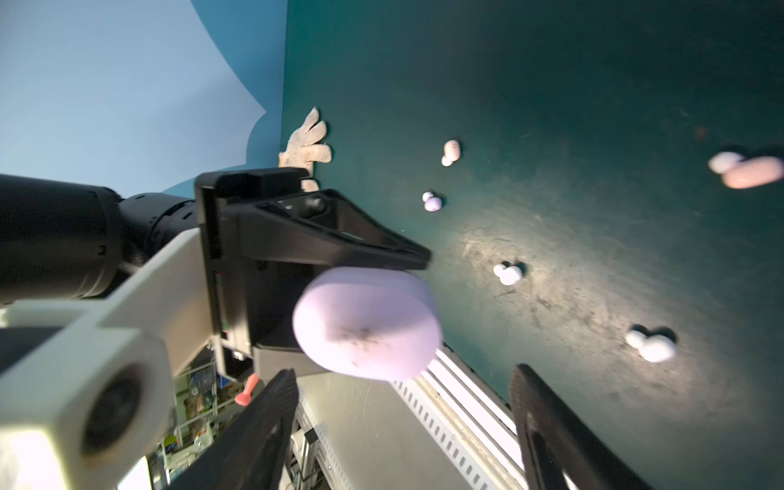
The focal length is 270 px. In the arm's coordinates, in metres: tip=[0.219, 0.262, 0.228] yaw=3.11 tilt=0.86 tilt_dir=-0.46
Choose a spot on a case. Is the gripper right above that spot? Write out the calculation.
Case: at (366, 325)
Where the gripper would land: (415, 364)
Error right in the image ~ -0.013 m
Error up in the image ~ 0.015 m
Image right, in the arm's axes = (cos(yaw), sin(yaw)) = (cos(3.11), sin(3.11)) = (-1.000, 0.032)
Image up, in the arm's axes = (-sin(yaw), cos(yaw)) = (-0.032, -1.000)
Move = error right * image right + error up * image up = -0.013 * (-1.000, 0.032) + 0.015 * (-0.032, -1.000) = (0.013, -0.015) m
Goal = tip + move = (0.219, 0.262) + (0.013, -0.015) = (0.232, 0.247) m
Distance to move = sqrt(0.013**2 + (-0.015)**2) = 0.01985 m
Lined up (within 0.02 m)? 0.01985 < 0.02, so yes
